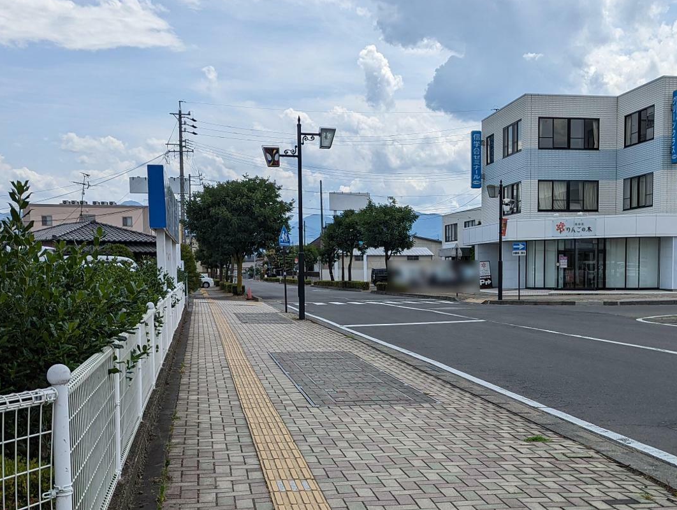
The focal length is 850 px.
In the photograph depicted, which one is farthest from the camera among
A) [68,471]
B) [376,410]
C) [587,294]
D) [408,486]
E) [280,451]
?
[587,294]

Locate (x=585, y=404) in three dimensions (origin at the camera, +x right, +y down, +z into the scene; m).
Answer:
(2.91, 1.76, 9.71)

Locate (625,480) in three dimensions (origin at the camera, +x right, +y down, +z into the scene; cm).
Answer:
(219, 172, 619)

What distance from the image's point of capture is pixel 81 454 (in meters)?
3.95

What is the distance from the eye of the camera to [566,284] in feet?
154

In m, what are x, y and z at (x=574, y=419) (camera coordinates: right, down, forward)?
(2.52, 1.75, 8.78)

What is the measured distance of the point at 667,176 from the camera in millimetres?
43730

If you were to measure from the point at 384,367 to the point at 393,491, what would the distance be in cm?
781

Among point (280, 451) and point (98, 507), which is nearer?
point (98, 507)

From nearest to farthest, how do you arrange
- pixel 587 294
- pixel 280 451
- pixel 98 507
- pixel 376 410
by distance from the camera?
pixel 98 507 < pixel 280 451 < pixel 376 410 < pixel 587 294

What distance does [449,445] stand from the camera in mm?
7433

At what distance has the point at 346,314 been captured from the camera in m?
29.2

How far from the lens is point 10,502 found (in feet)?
11.0

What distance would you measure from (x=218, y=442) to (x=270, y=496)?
206 centimetres

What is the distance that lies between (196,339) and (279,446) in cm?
1206

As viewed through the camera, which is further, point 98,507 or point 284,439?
point 284,439

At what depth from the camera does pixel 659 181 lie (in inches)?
1721

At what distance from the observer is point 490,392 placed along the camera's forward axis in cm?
1079

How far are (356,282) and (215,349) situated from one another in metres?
50.8

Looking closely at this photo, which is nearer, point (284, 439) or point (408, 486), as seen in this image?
point (408, 486)

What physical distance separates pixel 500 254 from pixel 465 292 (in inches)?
410

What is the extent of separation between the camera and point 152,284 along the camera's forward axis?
12062mm

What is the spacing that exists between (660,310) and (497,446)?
24979mm
